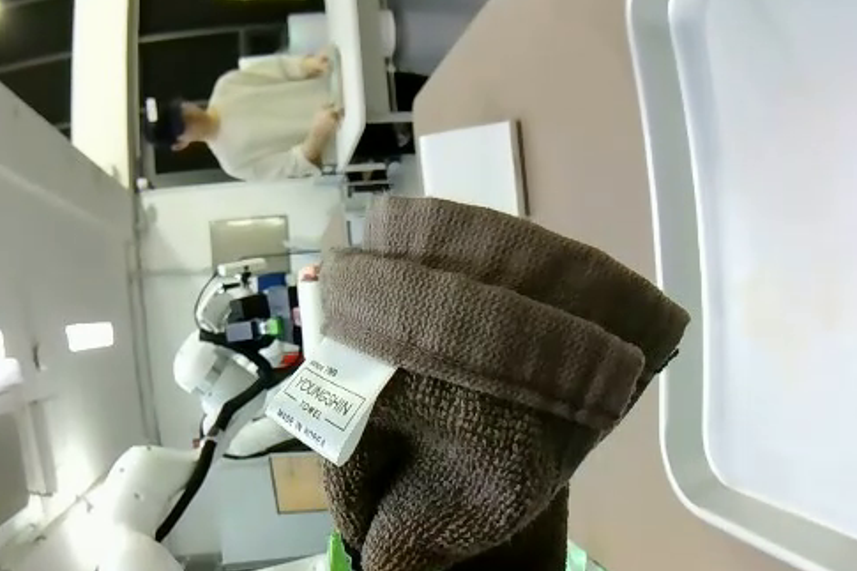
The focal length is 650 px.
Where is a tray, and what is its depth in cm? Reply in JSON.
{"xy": [776, 48], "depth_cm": 25.8}
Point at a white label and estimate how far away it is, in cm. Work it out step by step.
Position in the image: (320, 405)
Edge pixels: (303, 440), (351, 348)
Apparent size = sqrt((351 - 303)^2 + (440 - 348)^2) = 104 px
Physical size ≈ 2.0 cm
Distance from the camera = focal length * physical size / apparent size = 650 * 2.0 / 104 = 12.5 cm
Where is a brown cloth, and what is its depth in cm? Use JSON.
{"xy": [525, 340], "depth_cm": 10.6}
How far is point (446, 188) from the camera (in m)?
0.691
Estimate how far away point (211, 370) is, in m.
1.067
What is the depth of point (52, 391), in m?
3.633
